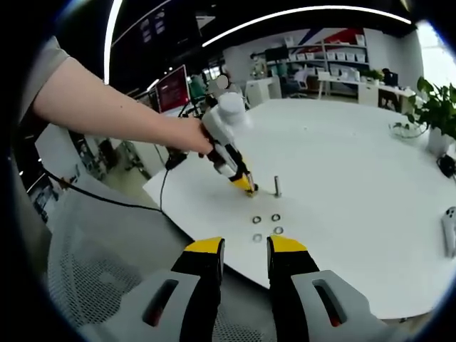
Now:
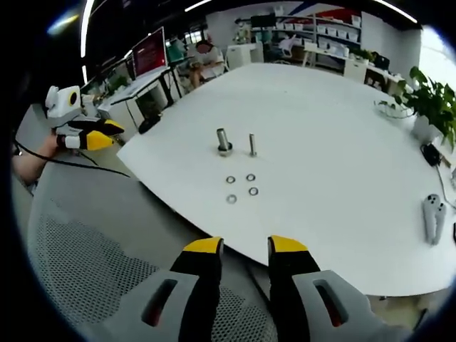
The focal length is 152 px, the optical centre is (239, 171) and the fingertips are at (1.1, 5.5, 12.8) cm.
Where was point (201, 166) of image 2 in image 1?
[228, 206]
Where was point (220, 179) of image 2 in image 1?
[246, 219]
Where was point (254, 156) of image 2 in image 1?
[278, 196]
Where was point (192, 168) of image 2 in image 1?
[219, 208]
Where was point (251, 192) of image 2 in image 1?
[276, 231]
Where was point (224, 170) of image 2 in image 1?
[250, 210]
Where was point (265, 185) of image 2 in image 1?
[289, 224]
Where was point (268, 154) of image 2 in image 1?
[292, 194]
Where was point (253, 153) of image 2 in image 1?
[278, 194]
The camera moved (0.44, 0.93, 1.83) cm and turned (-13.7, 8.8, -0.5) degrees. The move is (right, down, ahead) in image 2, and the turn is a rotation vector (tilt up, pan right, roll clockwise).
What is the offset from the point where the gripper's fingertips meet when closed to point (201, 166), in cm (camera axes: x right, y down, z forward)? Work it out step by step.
In image 1: (228, 206)
Lens distortion: small
With the camera's turn undone = (228, 206) rotated by (13.7, -8.8, 0.5) degrees = (204, 169)
Shift in x = 204 - 201 = 3 px, too small to triangulate
Depth ≈ 34.5 cm
Right of the camera ≈ -8.8 cm
Down from the camera ≈ -1.1 cm
From the fingertips = (right, down, depth) - fingertips = (-8.8, -1.1, 34.5) - (1.1, 5.5, 12.8) = (-9.9, -6.6, 21.7) cm
If I closed now, would that point be between the fingertips? no
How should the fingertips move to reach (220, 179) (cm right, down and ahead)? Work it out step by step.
In image 1: (246, 219)
Lens distortion: small
With the camera's turn undone = (246, 219) rotated by (13.7, -8.8, 0.5) degrees = (222, 181)
Shift in x = 222 - 220 = 2 px, too small to triangulate
Depth ≈ 31.4 cm
Right of the camera ≈ -4.0 cm
Down from the camera ≈ 1.8 cm
From the fingertips = (right, down, depth) - fingertips = (-4.0, 1.8, 31.4) - (1.1, 5.5, 12.8) = (-5.1, -3.7, 18.6) cm
If I closed now, would that point be between the fingertips? no
